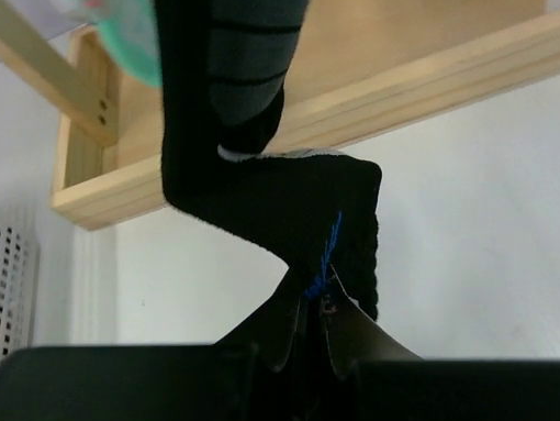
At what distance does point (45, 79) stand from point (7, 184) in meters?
0.176

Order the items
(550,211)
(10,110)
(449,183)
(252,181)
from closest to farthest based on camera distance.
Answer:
(252,181) < (550,211) < (449,183) < (10,110)

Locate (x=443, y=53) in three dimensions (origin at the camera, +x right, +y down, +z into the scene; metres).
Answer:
(0.121, -0.117, 0.312)

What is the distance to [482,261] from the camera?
286mm

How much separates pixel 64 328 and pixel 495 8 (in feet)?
1.569

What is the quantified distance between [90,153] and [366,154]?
0.900 ft

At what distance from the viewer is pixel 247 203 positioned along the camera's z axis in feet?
0.398

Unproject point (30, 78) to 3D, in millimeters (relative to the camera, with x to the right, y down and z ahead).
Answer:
(-213, -112, 379)

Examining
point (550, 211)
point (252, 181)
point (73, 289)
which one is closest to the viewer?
point (252, 181)

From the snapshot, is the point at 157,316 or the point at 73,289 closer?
the point at 157,316

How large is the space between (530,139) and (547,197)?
0.051 metres

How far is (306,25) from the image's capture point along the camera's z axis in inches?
17.56

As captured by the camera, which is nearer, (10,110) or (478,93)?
(478,93)

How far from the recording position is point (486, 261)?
0.285 meters

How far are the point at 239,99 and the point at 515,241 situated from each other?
0.831ft

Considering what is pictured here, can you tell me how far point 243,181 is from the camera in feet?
0.405

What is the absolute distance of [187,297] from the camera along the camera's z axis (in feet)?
1.163

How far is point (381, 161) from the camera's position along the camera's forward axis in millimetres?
349

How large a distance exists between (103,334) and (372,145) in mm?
276

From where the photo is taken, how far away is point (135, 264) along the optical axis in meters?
0.388

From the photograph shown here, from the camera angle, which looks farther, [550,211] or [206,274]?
[206,274]

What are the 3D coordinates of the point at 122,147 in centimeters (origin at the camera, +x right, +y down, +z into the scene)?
(-16.3, -6.5, 45.7)

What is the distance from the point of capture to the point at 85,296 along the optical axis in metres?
0.391
